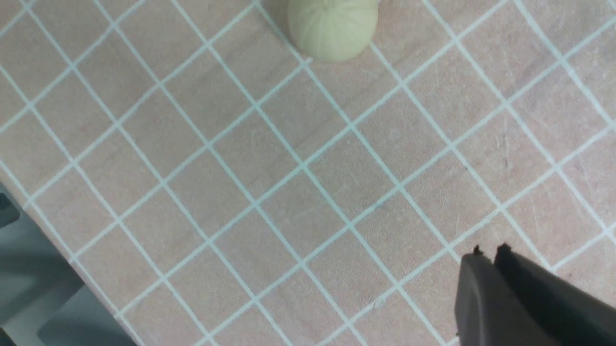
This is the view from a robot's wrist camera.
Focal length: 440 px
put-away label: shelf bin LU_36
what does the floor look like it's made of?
it looks like ceramic or stone tiles with pale grout between them.
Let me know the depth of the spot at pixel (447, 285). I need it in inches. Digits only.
10.9
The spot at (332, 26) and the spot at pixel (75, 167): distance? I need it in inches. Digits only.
7.7
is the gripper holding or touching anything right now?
nothing that i can see
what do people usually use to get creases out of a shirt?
an iron
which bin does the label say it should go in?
bin LU_36
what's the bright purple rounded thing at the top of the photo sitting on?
the rounded thing at the top isn't purple, it's a pale greenish beige, and it's on the floor.
